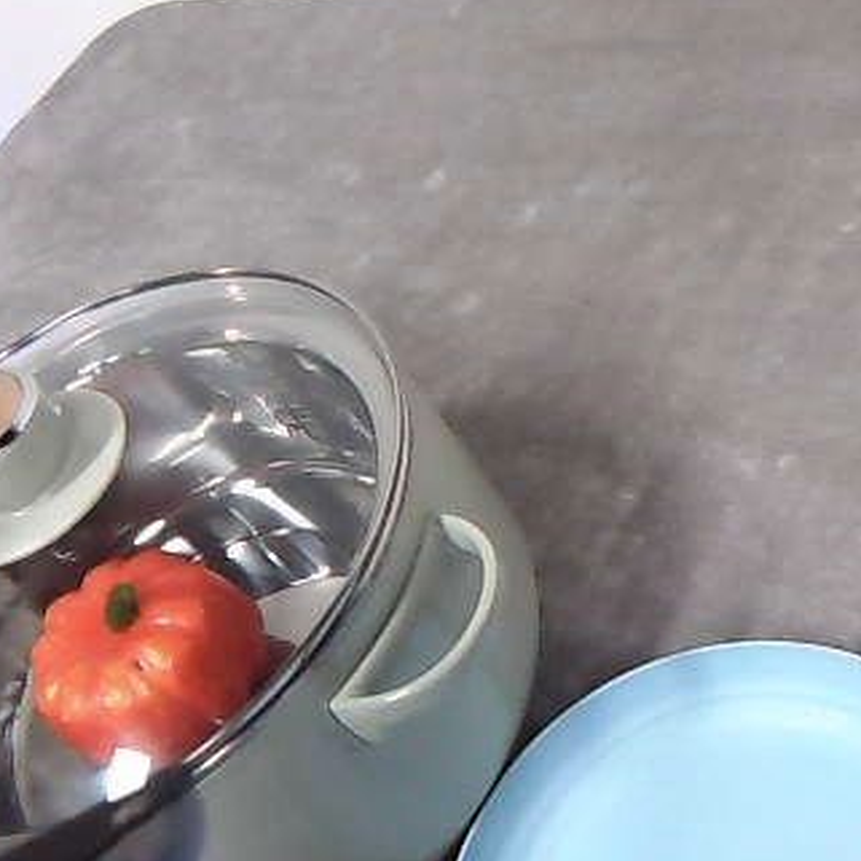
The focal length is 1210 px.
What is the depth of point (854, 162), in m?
0.60
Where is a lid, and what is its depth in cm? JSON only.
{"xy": [89, 553], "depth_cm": 48.3}
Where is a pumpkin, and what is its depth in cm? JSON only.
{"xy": [146, 655], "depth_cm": 41.2}
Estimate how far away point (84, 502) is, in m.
0.38
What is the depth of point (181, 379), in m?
0.48
